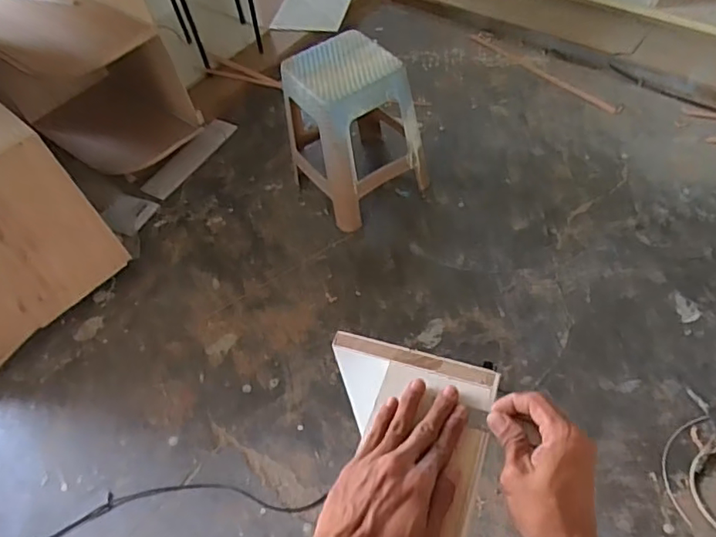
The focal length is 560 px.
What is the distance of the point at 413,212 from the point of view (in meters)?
1.751

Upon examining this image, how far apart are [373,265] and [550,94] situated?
94.5 cm

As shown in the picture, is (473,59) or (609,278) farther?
(473,59)

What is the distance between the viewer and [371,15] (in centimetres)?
223.0

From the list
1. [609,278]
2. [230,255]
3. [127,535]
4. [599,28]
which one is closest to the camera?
[127,535]

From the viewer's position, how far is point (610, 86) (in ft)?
6.420

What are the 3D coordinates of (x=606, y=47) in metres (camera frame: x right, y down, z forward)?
(0.927, -0.823, 2.038)

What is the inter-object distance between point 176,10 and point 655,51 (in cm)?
168.8

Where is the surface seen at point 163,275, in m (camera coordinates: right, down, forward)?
(-0.575, 0.019, 1.700)

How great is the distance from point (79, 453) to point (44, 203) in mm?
622

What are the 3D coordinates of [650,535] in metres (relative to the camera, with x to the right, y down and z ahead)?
(0.631, 0.576, 1.177)

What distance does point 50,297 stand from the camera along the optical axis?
1565 mm

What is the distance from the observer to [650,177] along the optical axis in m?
1.717

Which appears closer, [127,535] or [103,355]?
[127,535]

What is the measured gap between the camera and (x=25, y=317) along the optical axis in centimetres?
154.3

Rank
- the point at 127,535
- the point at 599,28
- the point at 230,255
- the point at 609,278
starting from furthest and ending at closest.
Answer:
the point at 599,28, the point at 230,255, the point at 609,278, the point at 127,535

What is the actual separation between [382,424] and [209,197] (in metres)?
1.507

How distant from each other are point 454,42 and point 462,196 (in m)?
0.791

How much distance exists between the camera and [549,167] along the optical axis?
179.0 cm

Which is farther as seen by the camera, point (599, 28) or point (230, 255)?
point (599, 28)

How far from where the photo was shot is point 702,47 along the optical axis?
1931 millimetres

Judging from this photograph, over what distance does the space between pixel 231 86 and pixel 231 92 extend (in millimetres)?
25

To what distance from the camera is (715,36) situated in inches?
77.23
